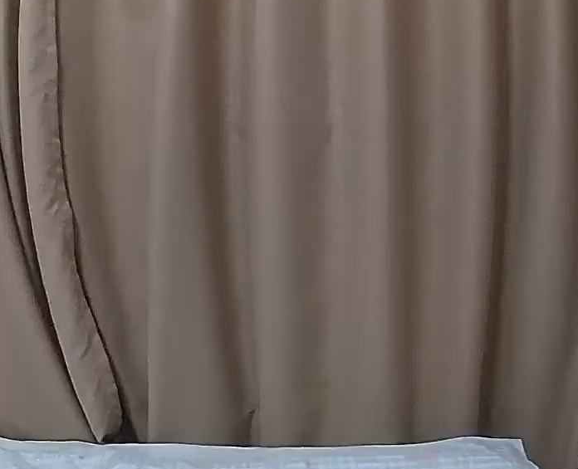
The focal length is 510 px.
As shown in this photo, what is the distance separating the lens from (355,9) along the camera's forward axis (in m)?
0.780

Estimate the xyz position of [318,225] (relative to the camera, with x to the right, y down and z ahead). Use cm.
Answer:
(5.3, -1.7, 91.9)

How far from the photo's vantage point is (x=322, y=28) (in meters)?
0.820

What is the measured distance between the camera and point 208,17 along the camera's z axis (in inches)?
33.10

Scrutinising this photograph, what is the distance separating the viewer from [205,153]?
2.947 feet

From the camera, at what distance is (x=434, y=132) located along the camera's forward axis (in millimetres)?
830

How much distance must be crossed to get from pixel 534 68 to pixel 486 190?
23.8 centimetres

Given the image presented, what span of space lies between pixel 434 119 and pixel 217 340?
1.895 feet

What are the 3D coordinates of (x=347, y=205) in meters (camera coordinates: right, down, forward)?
(0.101, -0.051, 0.886)

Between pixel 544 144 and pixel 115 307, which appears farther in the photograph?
pixel 115 307

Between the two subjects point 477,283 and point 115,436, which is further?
point 115,436

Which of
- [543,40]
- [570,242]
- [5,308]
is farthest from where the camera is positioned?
[5,308]

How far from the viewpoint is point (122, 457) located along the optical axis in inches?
35.78

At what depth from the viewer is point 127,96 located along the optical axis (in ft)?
2.966

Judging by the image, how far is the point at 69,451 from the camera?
0.936m

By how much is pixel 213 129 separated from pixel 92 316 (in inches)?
17.41

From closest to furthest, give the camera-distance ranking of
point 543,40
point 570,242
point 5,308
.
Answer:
point 543,40 < point 570,242 < point 5,308

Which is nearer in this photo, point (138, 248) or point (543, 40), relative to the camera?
point (543, 40)

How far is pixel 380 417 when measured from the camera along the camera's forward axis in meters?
0.962

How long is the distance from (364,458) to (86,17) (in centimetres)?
98.2

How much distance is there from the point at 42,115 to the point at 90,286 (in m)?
0.355

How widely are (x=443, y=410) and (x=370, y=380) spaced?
0.171m

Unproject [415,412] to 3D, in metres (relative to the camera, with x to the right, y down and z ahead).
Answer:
(0.257, 0.362, 0.970)
